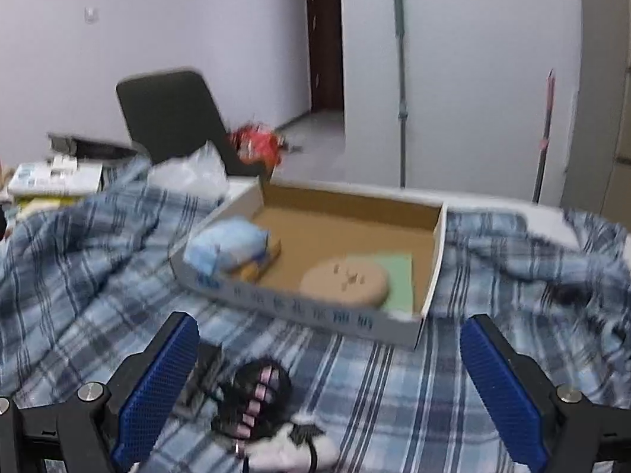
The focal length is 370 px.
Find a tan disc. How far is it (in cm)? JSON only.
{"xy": [356, 282], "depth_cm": 31.0}
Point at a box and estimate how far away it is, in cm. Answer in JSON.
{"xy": [316, 223], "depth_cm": 44.4}
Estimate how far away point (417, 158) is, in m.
1.45
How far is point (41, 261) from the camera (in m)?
0.33
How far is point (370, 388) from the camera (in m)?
0.24
